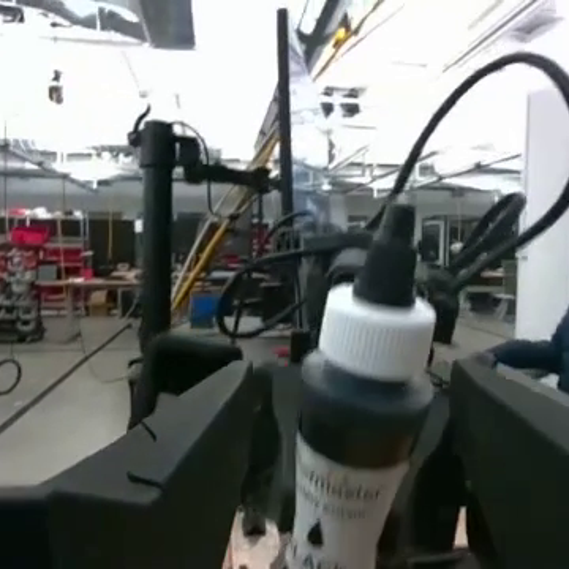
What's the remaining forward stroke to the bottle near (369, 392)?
approx. 0.2 inches

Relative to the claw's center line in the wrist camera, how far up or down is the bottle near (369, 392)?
down 0.3 inches

